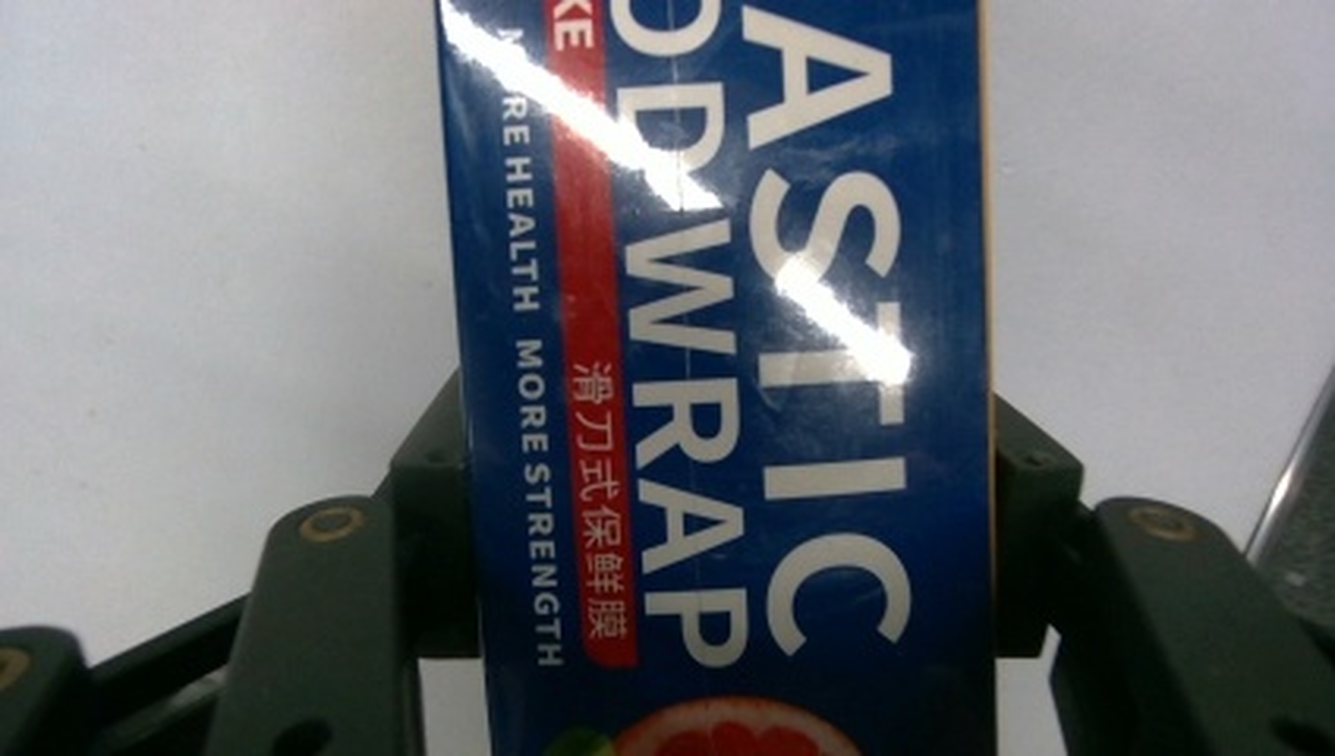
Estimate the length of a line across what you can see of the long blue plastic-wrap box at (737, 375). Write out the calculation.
Real size ≈ 5.2 cm
Edge pixels: (464, 380), (986, 372)
Apparent size = √((986 − 464)² + (380 − 372)²) = 522 px
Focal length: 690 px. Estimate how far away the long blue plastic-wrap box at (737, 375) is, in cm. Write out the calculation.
Distance from the camera = focal length × real size ÷ apparent size = 690 × 5.2 ÷ 522 = 6.9 cm
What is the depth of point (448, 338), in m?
0.113
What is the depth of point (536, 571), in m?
0.071
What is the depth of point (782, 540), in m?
0.070
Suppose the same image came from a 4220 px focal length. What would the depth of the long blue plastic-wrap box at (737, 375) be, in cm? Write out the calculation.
Distance from the camera = focal length × real size ÷ apparent size = 4220 × 5.2 ÷ 522 = 42.0 cm
